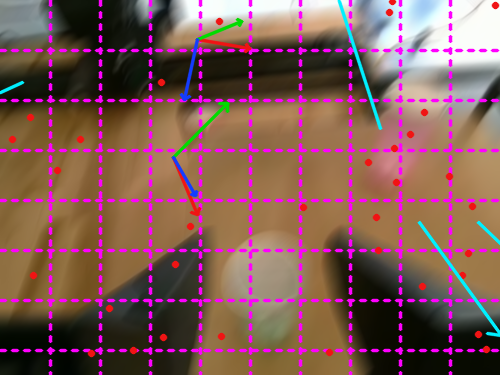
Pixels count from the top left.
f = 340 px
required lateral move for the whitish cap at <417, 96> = right
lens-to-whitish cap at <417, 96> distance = 6 inches
